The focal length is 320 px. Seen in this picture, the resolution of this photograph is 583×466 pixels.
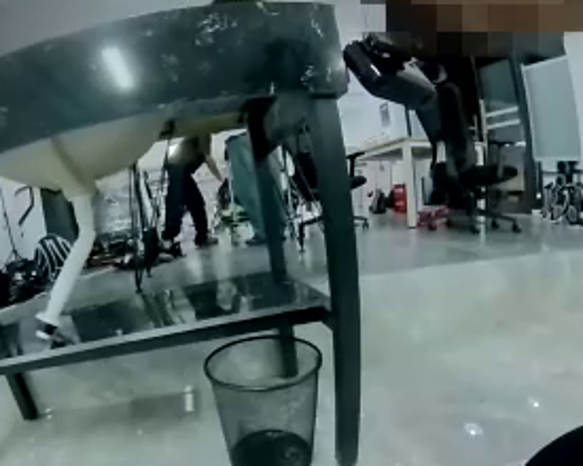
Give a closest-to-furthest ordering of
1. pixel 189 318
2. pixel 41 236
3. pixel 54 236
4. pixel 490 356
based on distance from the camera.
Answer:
pixel 189 318, pixel 490 356, pixel 54 236, pixel 41 236

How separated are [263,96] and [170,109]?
128mm

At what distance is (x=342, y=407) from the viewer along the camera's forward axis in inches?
21.70

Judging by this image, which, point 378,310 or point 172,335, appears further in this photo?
point 378,310

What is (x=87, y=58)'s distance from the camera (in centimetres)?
38.4

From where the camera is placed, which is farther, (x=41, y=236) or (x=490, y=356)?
(x=41, y=236)

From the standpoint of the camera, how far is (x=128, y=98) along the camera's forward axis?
40.5 cm

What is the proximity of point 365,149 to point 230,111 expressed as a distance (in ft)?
7.985

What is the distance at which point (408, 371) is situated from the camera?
983 mm

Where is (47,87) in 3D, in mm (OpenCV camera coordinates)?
(-310, -227, 368)

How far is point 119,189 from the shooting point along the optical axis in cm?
291.4

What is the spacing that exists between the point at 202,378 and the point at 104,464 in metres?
0.414

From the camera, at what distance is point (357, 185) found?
292.0cm

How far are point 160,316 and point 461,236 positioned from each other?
2.015 metres

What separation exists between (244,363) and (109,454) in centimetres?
43.4

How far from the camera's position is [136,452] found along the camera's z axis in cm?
58.9

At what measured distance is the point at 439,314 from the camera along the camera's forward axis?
117.5 centimetres

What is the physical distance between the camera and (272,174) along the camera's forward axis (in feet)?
3.064

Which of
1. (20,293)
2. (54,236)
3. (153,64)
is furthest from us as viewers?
(54,236)

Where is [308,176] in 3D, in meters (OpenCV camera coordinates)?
(0.156, -0.504, 3.067)

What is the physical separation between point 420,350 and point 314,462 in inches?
26.94

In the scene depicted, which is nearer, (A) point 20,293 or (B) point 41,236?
(A) point 20,293

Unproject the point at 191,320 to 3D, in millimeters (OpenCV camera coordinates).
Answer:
(-179, 157, 551)
